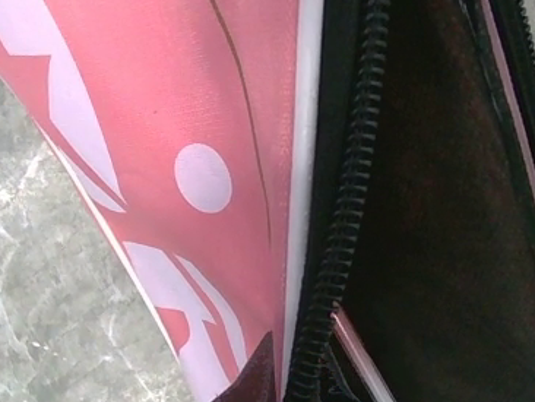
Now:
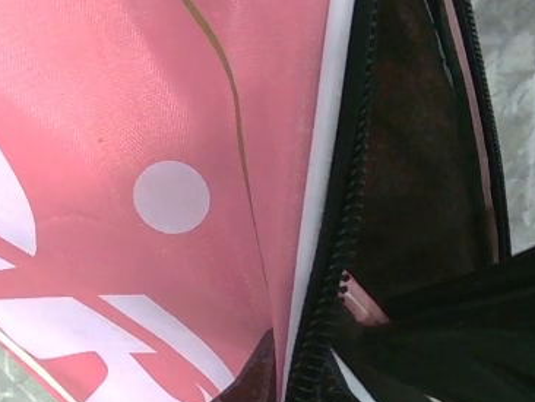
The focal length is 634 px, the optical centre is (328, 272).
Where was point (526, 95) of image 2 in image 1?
out of view
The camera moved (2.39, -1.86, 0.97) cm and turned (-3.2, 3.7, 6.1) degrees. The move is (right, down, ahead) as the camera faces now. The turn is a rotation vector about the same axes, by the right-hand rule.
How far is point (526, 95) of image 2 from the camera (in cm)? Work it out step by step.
Match in image 1: out of view, so can't triangulate
Depth ≈ 30.2 cm
